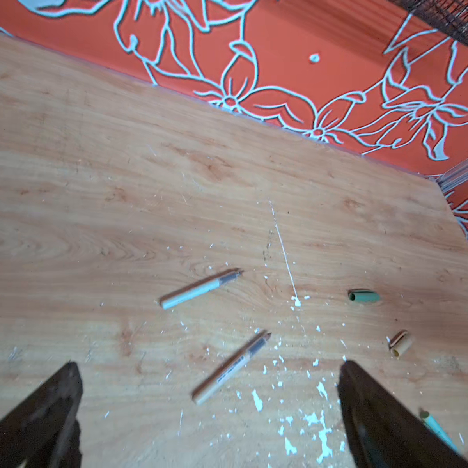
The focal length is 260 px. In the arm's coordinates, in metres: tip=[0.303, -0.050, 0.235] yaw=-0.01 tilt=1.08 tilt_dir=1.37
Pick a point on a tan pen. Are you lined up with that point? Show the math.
Tan pen: at (208, 387)
Going straight down, the gripper lands at: (133, 397)
Offset right in the image: about 0.080 m
Offset up in the image: about 0.009 m
Image right, in the arm's axes = (cos(yaw), sin(yaw)) = (cos(-0.01), sin(-0.01)) = (1.000, -0.010)
Image up, in the arm's axes = (-sin(yaw), cos(yaw)) = (0.010, 1.000)
Move = offset right * image right + offset up * image up = 0.080 * (1.000, -0.010) + 0.009 * (0.010, 1.000) = (0.080, 0.008) m
New position = tip + move = (0.303, -0.050) + (0.080, 0.008) = (0.383, -0.042) m
Length of the move = sqrt(0.080^2 + 0.008^2) = 0.080 m
Lined up (within 0.02 m)? 0.080 >= 0.02, so no
